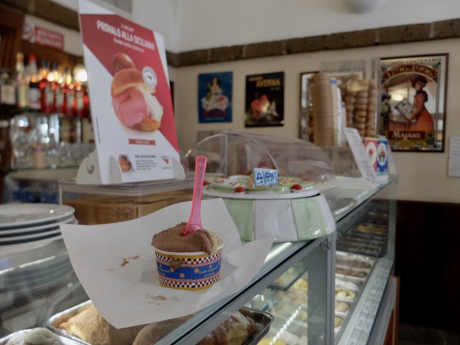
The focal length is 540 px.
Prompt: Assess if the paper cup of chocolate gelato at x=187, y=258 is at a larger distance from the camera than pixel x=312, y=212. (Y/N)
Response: N

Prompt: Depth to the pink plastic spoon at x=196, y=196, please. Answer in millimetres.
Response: approx. 593 mm

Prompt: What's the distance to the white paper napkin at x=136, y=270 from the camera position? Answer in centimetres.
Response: approx. 57.8 cm

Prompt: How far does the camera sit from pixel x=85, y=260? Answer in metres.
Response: approx. 0.573 m

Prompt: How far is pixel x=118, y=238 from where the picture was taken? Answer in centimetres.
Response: approx. 62.1 cm

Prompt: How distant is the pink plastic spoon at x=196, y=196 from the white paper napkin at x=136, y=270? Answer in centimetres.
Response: approx. 10.2 cm

